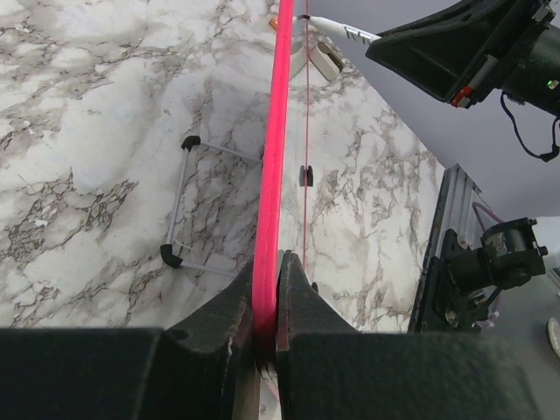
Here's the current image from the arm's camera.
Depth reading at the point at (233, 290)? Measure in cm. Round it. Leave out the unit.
10
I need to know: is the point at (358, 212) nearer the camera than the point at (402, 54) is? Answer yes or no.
no
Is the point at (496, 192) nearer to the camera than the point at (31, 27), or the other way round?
point at (31, 27)
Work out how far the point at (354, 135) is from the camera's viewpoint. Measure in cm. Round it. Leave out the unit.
65
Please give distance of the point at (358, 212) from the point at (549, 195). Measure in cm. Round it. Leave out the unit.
53
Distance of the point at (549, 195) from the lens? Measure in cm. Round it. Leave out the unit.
80
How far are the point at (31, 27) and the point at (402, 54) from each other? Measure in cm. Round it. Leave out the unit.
36
